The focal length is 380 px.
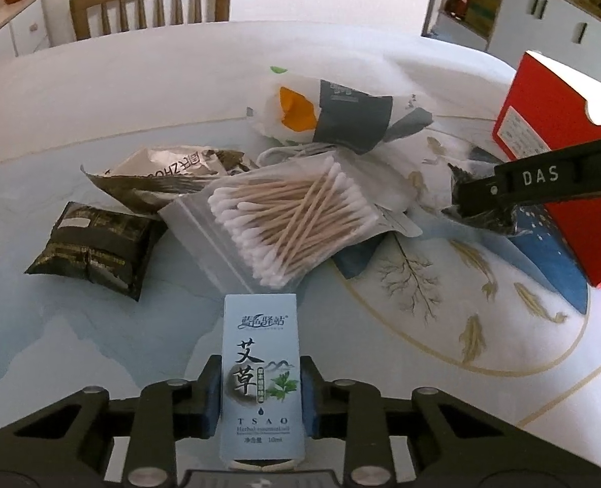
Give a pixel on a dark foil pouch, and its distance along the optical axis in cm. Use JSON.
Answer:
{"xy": [96, 251], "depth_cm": 17.0}

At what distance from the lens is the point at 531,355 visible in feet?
0.634

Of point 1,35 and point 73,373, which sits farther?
point 1,35

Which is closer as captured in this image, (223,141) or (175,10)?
(223,141)

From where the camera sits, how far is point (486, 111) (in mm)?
406

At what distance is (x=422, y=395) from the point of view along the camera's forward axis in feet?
0.288

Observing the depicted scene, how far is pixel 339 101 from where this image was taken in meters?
0.211

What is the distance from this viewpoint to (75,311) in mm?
171

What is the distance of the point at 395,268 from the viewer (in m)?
0.220

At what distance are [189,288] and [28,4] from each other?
96.1 centimetres

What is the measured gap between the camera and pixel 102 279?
17.1 centimetres

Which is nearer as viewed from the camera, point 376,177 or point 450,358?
point 450,358

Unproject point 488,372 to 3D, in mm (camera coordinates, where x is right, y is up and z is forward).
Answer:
(105, -67, 182)

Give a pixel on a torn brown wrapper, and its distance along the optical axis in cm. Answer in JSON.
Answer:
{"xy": [167, 172], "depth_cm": 19.6}

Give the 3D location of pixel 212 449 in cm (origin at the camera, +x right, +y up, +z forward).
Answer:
(-3.5, -8.5, 13.9)

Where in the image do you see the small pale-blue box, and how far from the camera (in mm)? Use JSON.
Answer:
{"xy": [262, 383], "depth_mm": 123}

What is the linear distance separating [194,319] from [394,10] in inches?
50.62

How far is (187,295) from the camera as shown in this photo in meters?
0.188

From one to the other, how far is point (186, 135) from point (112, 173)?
99 mm

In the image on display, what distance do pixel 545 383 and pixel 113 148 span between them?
0.337m
